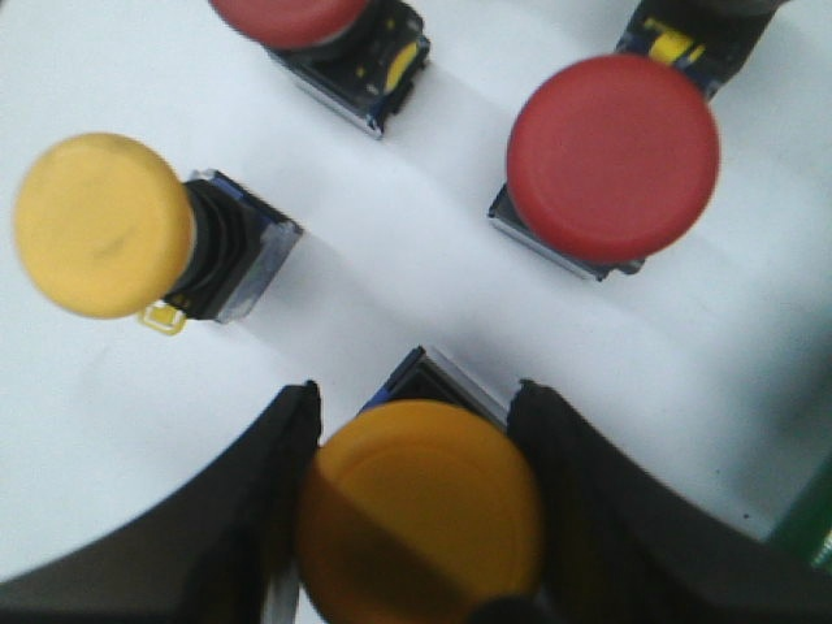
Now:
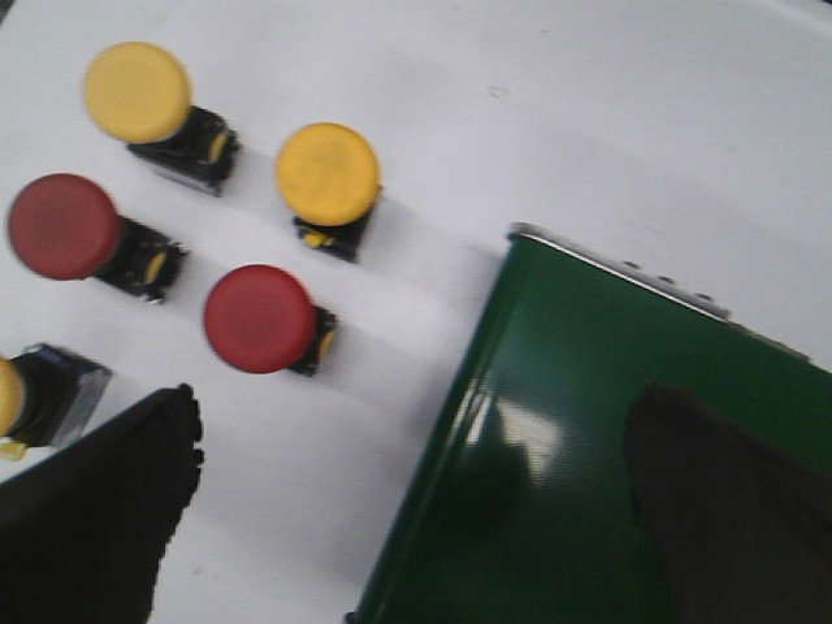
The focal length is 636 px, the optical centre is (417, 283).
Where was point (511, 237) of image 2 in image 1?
out of view
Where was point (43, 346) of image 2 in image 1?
[218, 174]
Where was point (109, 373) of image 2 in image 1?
[300, 231]
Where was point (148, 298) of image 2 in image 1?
[371, 123]
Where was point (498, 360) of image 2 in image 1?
out of view
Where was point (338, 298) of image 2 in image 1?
hidden
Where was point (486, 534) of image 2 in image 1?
out of view
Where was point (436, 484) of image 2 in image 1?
out of view
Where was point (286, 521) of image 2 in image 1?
hidden
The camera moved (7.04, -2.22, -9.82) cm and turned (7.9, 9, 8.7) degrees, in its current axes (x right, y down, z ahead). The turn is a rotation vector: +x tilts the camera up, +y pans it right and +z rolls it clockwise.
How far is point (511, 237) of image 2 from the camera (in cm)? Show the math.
In image 1: out of view, so can't triangulate
Depth ≈ 24.2 cm
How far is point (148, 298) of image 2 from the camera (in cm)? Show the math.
In image 1: (371, 123)
Lens distortion: small
Without the rotation = (371, 123) rotated by (-7.9, -9, -8.7) degrees = (254, 227)
Shift in x = 254 - 148 = 106 px
Pixels from centre = 254 - 417 = -163 px
Depth = (focal length · move right - pixels from centre · move ahead) / shift = (636 · 7.04 - (-163) · (-9.82)) / 106 = (4477.44 - 1600.66) / 106 = 2876.78 / 106 = 27.1 cm
